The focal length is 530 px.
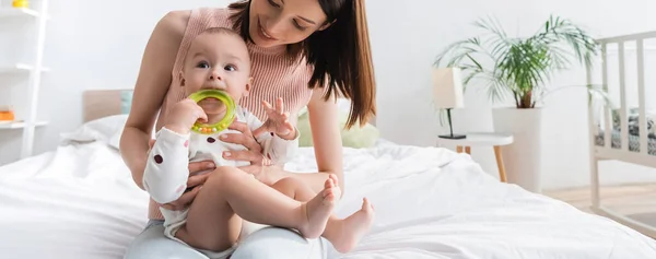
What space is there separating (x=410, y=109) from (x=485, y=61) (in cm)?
56

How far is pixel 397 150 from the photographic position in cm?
217

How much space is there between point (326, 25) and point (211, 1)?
2228mm

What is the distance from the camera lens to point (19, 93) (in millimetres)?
2898

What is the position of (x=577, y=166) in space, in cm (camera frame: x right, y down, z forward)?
(162, 24, 341)

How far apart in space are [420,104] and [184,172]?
8.52 feet

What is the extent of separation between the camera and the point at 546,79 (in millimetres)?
3297

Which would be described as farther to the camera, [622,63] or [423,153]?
[622,63]

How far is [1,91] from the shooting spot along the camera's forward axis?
114 inches

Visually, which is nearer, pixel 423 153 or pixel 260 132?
pixel 260 132

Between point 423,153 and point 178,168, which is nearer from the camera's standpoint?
point 178,168

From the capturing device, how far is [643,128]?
2459 mm

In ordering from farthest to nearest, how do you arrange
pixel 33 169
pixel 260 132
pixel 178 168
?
pixel 33 169, pixel 260 132, pixel 178 168

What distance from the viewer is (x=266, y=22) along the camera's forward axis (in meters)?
0.89

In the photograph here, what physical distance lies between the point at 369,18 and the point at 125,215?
2.26 m

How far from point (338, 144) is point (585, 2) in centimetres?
284

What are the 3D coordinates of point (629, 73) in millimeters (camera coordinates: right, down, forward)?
(1916, -355, 3348)

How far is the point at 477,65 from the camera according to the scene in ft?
10.0

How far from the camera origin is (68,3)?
115 inches

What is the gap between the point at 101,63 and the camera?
295cm

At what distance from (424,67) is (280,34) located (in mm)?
2436

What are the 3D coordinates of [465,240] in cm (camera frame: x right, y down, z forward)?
(24, 20, 92)

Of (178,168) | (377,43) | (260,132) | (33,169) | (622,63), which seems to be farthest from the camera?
(377,43)
